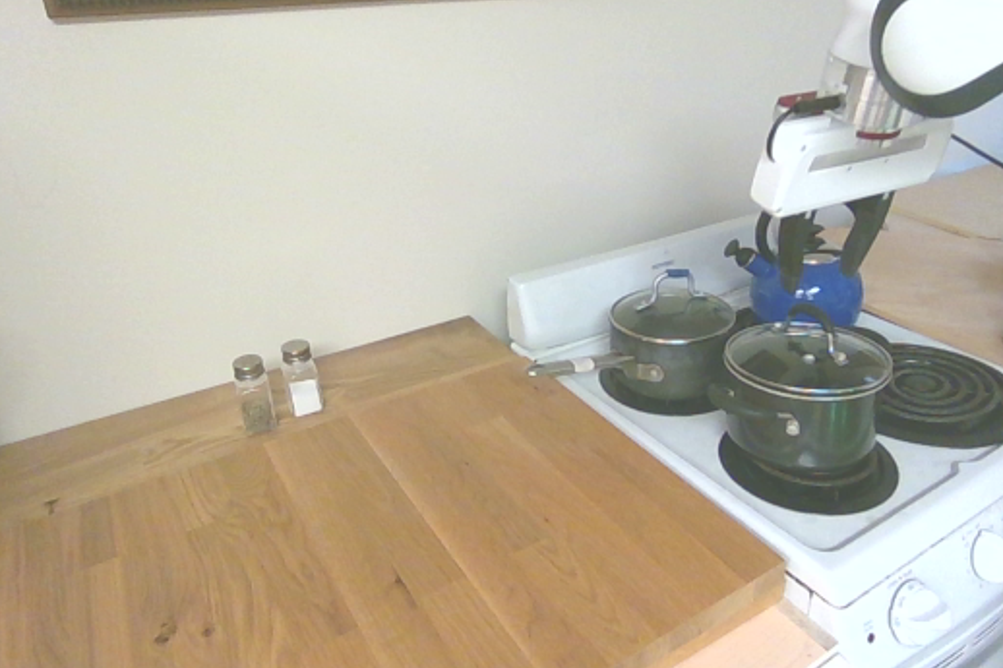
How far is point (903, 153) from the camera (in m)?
0.686
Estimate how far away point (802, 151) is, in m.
0.630
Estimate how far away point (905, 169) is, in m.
0.699
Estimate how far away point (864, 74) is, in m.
0.608
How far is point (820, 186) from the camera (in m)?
0.662
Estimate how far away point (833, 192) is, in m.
0.673
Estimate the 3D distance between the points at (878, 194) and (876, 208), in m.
0.015
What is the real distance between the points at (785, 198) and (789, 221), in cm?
5.9
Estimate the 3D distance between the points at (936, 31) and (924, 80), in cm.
3.0
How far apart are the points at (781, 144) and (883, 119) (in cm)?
8.2
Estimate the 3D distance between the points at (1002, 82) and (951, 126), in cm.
23.2
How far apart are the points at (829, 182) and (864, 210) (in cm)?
8.8
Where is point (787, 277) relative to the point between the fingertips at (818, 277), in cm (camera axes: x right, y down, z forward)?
-3.7, 0.1, -1.9
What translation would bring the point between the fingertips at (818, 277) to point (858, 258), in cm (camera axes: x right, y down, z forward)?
3.7, -1.9, -0.7
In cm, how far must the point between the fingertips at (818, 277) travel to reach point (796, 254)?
6.3
